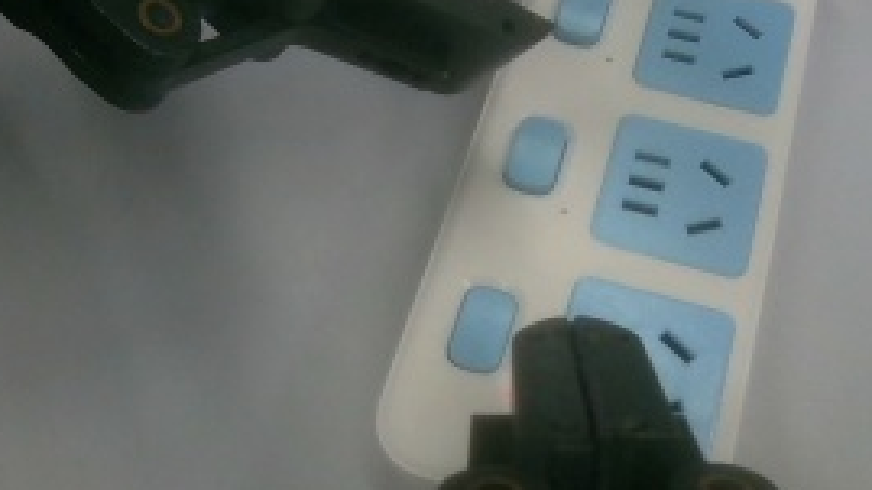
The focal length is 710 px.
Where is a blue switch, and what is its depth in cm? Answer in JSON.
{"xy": [539, 134], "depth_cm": 15.7}
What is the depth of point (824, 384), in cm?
17.1
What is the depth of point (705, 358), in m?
0.142
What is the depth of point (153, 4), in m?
0.103
